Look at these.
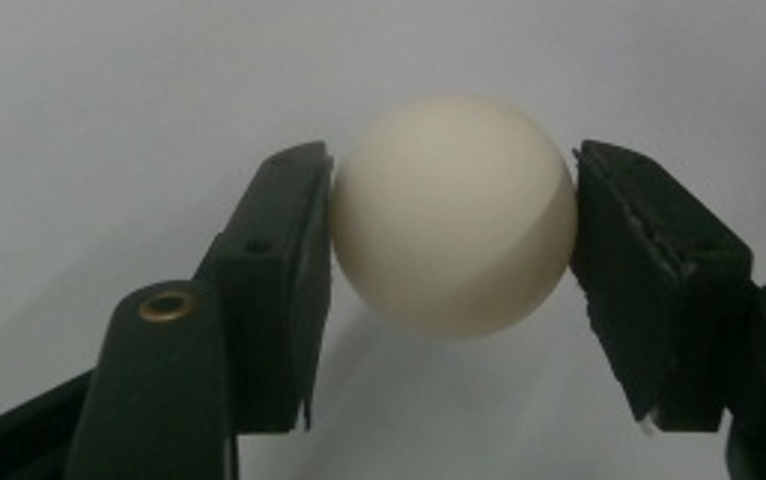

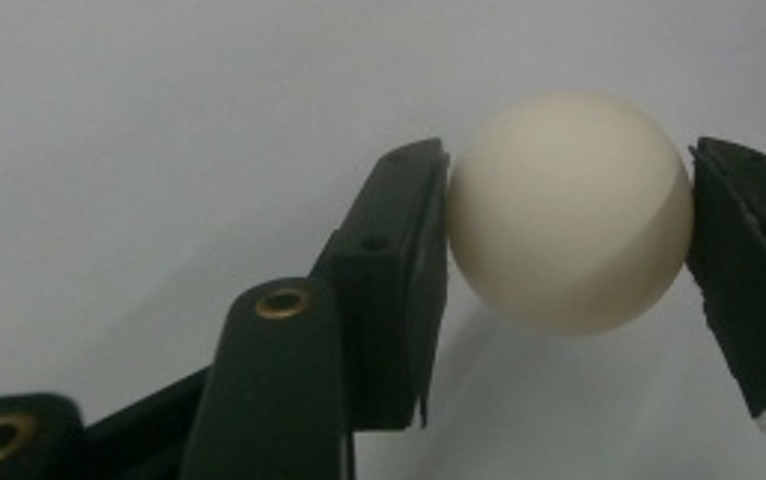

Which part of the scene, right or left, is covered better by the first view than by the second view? right
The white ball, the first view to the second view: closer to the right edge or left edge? right edge
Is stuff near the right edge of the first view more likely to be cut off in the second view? yes
